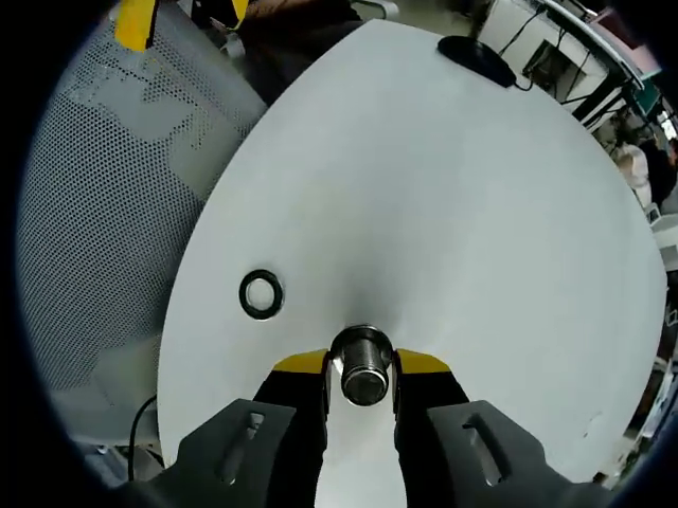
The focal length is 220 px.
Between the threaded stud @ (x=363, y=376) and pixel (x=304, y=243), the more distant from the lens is pixel (x=304, y=243).
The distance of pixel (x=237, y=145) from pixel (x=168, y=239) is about 11 cm.
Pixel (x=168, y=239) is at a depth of 16 cm.
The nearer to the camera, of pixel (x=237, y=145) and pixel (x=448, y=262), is pixel (x=448, y=262).
